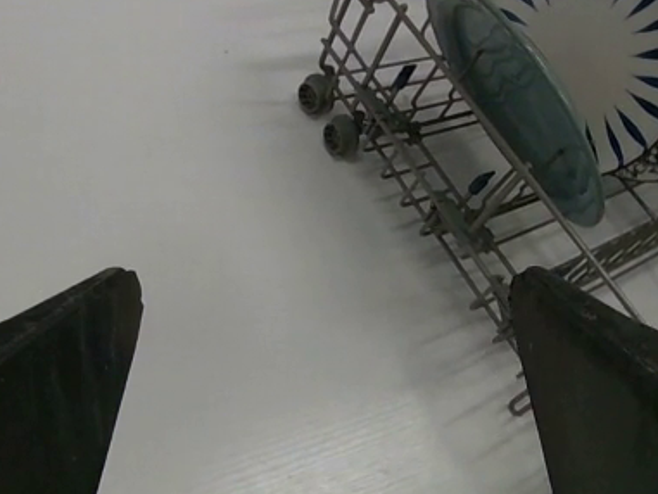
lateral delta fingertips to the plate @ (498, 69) 10.8 cm right.
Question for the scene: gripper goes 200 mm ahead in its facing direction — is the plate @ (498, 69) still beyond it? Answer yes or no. yes
